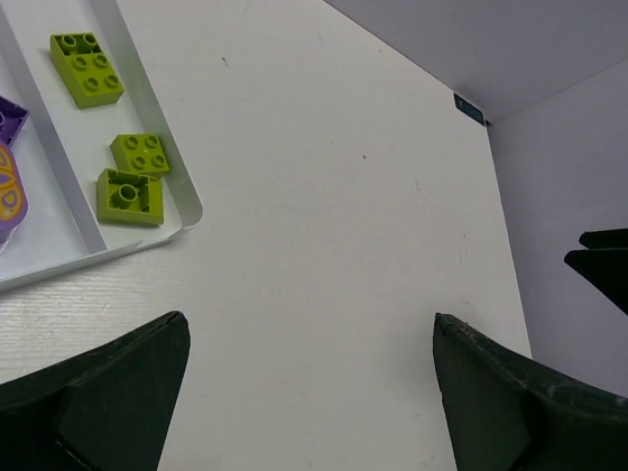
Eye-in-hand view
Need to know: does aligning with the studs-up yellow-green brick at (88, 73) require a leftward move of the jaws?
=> Yes.
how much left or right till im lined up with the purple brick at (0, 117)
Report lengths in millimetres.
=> 201 left
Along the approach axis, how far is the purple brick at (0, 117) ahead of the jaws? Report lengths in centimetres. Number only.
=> 16.8
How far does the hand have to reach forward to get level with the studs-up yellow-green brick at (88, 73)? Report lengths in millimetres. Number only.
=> 235
